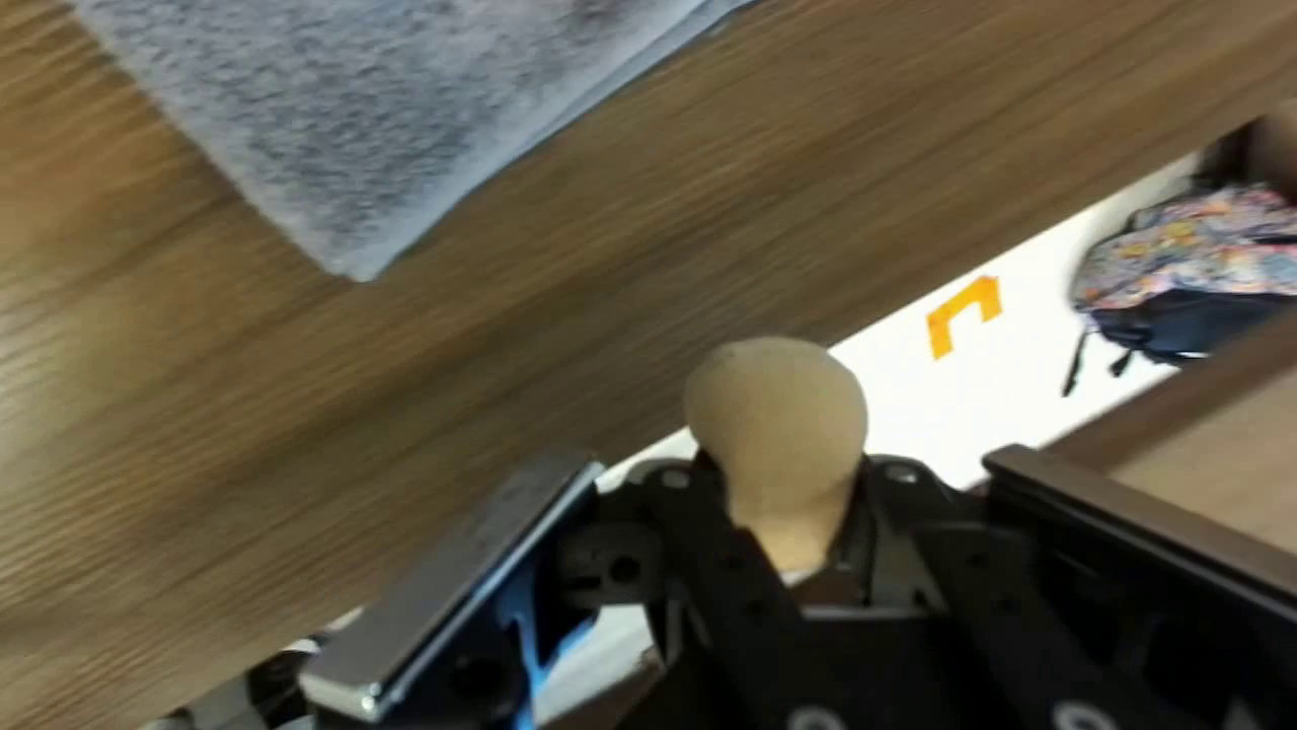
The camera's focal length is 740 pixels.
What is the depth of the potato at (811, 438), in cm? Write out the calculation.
Real span ~ 3.2 cm
Endpoints: (726, 480), (867, 412)
Span in the image = sqrt((867 - 726)**2 + (480 - 412)**2) = 157 px
Depth = focal length * real span / span in the image = 740 * 3.2 / 157 = 15.1 cm
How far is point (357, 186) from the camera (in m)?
0.18
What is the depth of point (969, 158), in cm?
25.4
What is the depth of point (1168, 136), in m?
0.28
